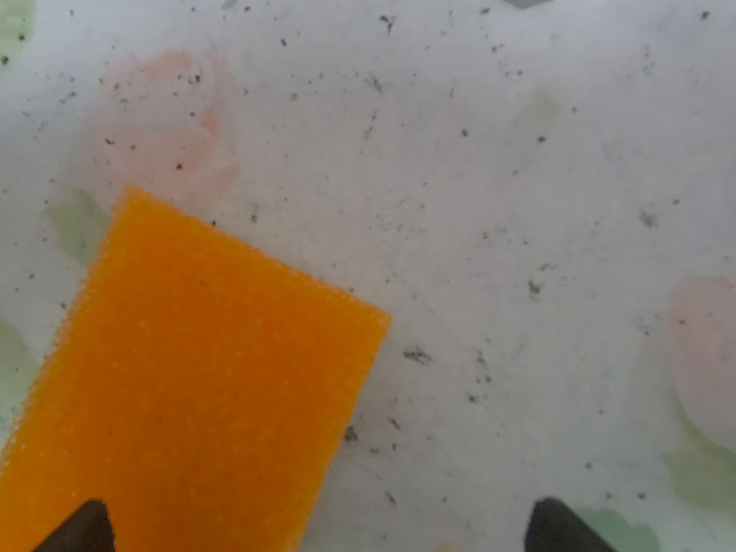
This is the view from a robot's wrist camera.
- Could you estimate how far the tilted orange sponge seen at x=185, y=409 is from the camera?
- 10.3 centimetres
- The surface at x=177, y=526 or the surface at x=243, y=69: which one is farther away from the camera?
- The surface at x=243, y=69
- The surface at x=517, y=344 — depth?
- 12.8 centimetres
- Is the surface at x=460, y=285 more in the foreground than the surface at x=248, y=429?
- No
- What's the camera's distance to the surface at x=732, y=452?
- 13.2 centimetres
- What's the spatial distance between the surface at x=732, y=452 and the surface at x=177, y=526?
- 13.8 centimetres
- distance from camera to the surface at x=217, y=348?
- 10.4 centimetres
